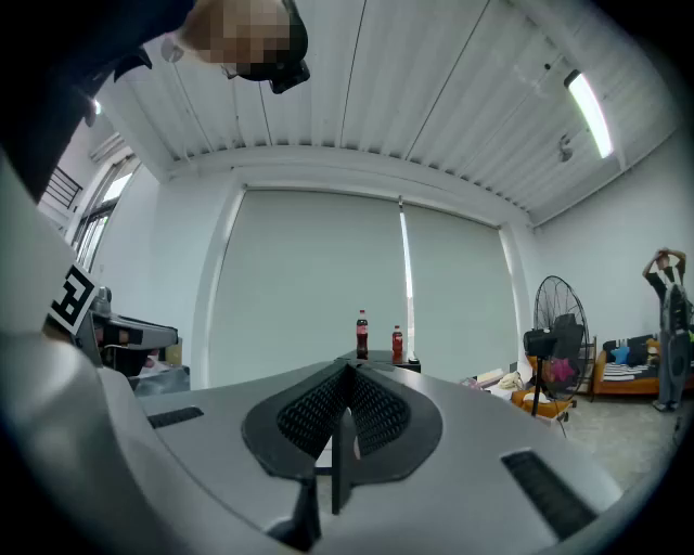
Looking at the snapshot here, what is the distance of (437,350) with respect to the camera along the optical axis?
1.315 metres

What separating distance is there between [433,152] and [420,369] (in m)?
1.927

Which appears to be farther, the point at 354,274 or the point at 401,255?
the point at 401,255

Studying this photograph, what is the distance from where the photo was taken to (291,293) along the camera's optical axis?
1256 mm

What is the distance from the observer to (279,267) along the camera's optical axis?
1.290 m

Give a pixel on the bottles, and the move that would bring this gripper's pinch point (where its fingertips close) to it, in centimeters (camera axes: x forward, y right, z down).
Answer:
(362, 333), offset (68.8, 7.3, 21.8)

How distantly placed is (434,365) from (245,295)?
5.685ft

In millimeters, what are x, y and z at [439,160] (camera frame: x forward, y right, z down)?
(1424, 986, -1297)

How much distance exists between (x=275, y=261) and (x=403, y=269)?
1131 millimetres

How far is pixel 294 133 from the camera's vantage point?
119.7 cm

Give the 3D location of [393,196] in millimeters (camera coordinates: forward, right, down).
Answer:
(1628, 471, -894)

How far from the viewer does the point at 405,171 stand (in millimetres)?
1471

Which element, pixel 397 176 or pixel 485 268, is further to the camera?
pixel 485 268

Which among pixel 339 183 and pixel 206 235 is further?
pixel 339 183

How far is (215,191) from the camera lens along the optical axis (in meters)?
1.163

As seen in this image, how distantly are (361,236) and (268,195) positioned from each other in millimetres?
1033

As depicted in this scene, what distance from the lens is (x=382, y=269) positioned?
1428 millimetres

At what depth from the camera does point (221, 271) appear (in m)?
1.200
